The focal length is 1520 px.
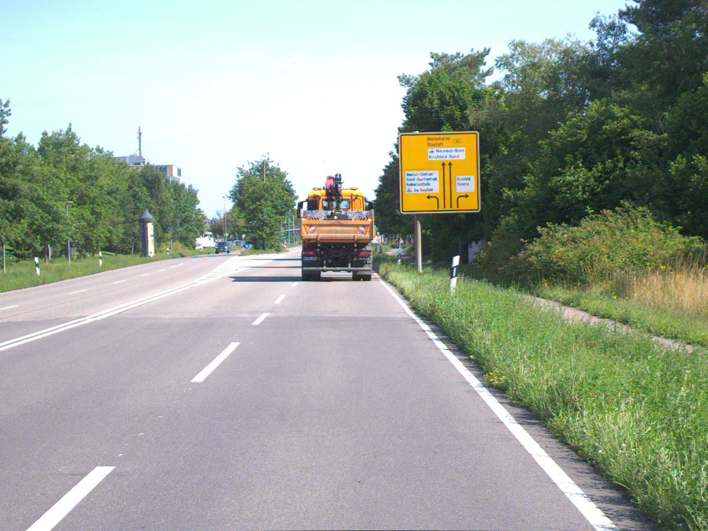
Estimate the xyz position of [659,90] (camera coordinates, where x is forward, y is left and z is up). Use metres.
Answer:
(50.58, -10.23, 5.81)

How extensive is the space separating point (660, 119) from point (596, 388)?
125ft

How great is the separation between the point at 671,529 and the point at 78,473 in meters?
3.99

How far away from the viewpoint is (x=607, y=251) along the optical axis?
40.2 meters

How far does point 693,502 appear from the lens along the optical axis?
24.0 ft

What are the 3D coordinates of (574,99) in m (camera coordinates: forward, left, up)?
(71.77, -10.45, 7.83)

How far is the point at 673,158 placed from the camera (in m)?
47.2

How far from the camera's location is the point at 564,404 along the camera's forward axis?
1242cm

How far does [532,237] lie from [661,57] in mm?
8348

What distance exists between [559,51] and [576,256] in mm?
32641

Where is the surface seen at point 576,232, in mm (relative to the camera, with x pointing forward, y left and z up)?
(45303, -6661, 991)

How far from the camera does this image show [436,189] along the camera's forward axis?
61.0 metres

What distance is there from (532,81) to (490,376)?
2387 inches

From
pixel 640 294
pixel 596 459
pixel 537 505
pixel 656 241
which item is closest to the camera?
pixel 537 505

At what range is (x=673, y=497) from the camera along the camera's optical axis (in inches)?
311

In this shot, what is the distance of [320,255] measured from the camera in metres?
52.4

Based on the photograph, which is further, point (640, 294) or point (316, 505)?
point (640, 294)

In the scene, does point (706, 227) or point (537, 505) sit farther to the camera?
point (706, 227)

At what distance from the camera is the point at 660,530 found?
315 inches

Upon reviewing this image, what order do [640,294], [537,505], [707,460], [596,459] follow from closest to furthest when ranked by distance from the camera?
[707,460]
[537,505]
[596,459]
[640,294]

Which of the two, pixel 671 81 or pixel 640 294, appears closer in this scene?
pixel 640 294

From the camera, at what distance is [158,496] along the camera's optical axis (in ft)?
29.7

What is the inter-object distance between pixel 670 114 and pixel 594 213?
4.75 meters
